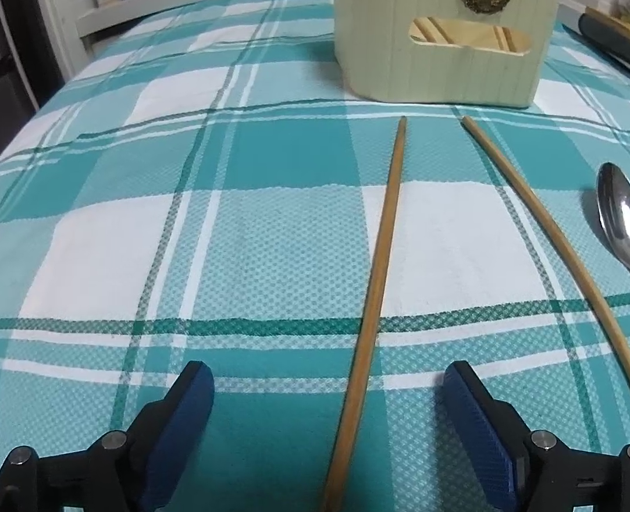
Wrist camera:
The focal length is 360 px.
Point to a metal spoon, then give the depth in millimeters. x=626, y=248, 137 mm
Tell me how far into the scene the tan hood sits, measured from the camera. No tan hood in view
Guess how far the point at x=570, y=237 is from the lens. 152 mm
